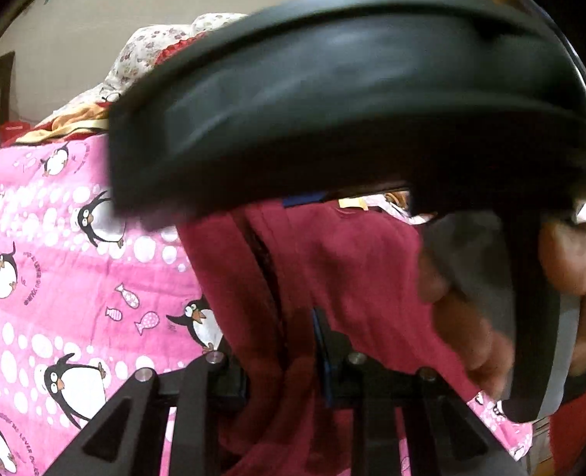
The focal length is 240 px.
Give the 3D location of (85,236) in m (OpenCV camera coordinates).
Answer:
(-0.174, -0.004, 0.142)

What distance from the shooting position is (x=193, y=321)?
0.521 feet

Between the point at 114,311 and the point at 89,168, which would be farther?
the point at 89,168

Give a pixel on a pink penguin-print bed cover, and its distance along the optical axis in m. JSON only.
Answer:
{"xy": [82, 281], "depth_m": 0.125}

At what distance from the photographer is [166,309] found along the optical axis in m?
0.153

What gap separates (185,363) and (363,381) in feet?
0.416

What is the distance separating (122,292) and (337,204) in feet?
0.740

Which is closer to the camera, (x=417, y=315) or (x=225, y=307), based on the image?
(x=225, y=307)

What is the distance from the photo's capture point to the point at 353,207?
26.6cm

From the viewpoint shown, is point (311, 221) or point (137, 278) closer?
point (137, 278)

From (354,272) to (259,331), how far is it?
13.2 cm

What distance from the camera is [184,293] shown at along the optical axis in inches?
6.56

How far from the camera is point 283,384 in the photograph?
0.282 ft

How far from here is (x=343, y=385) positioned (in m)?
0.071

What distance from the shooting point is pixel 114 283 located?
0.141 m

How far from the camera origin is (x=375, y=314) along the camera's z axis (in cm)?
19.1

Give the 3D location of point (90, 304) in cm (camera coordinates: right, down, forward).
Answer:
(-14.8, 4.6, 12.0)

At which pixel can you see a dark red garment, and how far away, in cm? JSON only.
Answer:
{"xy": [333, 266], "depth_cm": 19.7}

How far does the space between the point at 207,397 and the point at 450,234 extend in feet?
0.297
